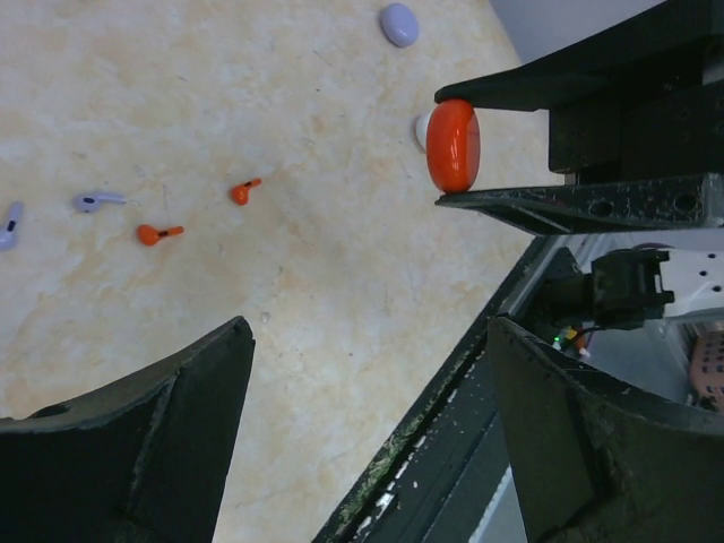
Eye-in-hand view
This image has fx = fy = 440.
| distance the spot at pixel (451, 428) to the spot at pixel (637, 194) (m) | 0.336 |
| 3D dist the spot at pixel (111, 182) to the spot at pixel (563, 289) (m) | 0.510 |
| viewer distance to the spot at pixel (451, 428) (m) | 0.462 |
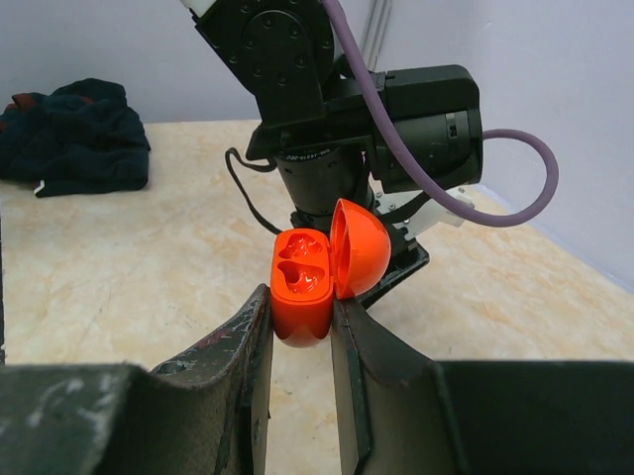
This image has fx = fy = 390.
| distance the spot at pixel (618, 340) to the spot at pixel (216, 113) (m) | 0.752 |
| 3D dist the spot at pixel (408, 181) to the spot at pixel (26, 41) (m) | 0.648 |
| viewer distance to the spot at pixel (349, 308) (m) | 0.117 |
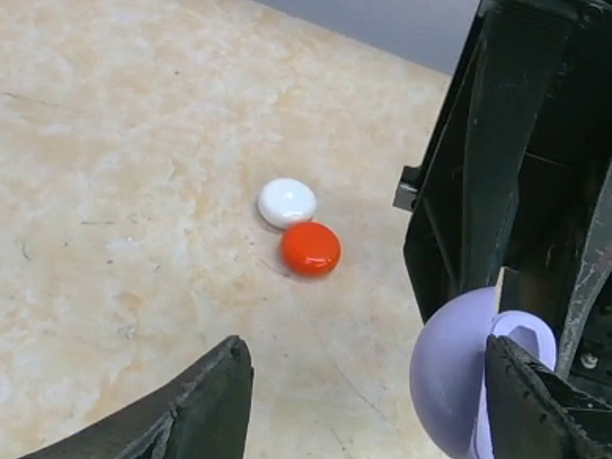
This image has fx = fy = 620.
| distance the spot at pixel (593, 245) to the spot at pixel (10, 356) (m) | 0.376 |
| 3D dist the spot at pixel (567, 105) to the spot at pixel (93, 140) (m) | 0.450 |
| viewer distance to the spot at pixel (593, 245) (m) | 0.171 |
